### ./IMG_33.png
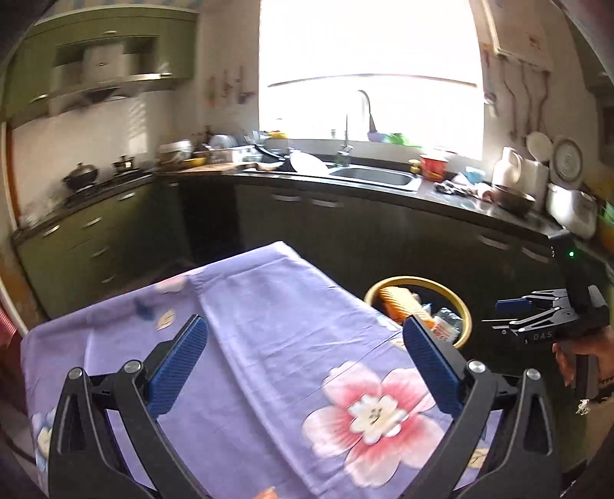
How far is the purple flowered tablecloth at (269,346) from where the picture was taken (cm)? 30.5 cm
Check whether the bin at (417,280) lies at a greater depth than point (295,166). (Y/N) N
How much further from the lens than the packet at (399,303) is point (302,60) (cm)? 76.4 cm
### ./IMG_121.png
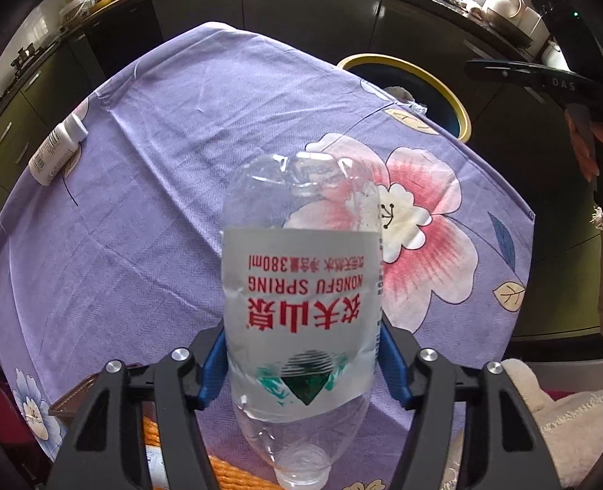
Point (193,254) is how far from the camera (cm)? 15.2 cm
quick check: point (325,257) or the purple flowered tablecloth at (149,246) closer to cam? point (325,257)
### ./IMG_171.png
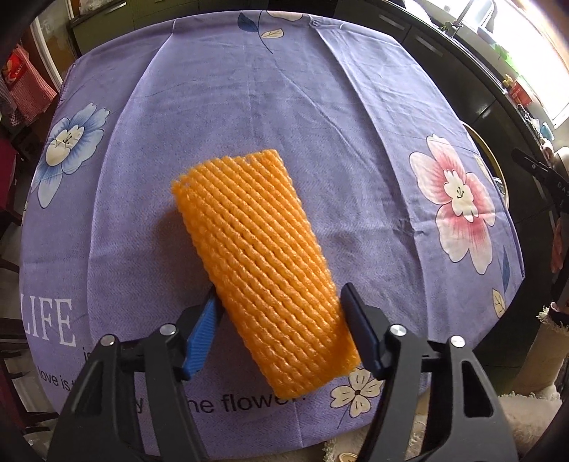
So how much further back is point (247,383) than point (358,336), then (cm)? 2.6 cm
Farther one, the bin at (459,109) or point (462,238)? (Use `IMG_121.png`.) the bin at (459,109)
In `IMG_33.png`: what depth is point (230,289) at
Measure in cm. 40.5 cm
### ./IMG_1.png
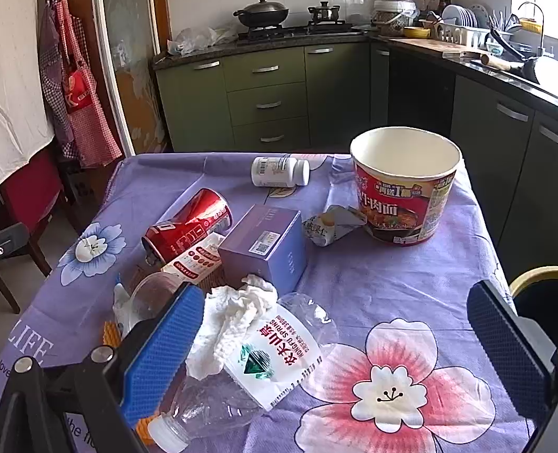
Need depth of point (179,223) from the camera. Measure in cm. 37.3 cm
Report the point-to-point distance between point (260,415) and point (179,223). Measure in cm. 23.0 cm
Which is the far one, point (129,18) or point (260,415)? point (129,18)
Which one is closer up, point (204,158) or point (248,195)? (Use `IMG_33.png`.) point (248,195)
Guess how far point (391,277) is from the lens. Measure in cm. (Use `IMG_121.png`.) 15.5 cm
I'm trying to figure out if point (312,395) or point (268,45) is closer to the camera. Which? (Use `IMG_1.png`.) point (312,395)
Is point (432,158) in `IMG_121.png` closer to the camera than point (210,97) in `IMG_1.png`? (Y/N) Y
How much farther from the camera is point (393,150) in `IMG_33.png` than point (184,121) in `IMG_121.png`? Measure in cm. 95.5 cm
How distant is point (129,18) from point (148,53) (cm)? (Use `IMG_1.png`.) 32.3 cm
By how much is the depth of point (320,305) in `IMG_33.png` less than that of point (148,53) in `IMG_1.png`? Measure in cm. 121.7 cm
